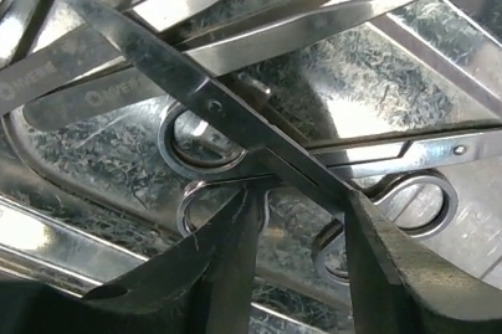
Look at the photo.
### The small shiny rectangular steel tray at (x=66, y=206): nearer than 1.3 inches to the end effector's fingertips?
No.

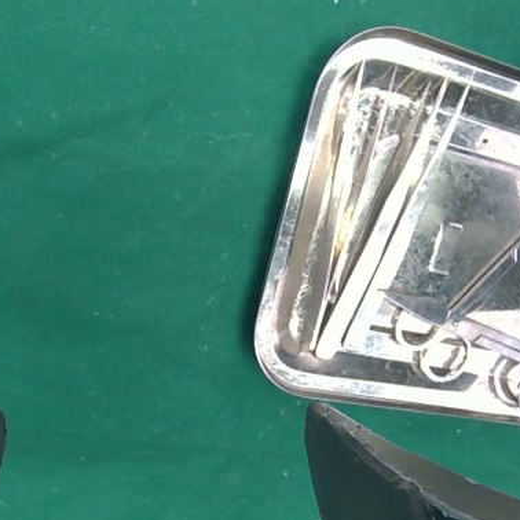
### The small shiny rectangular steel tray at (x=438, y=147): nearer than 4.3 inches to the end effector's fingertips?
No.

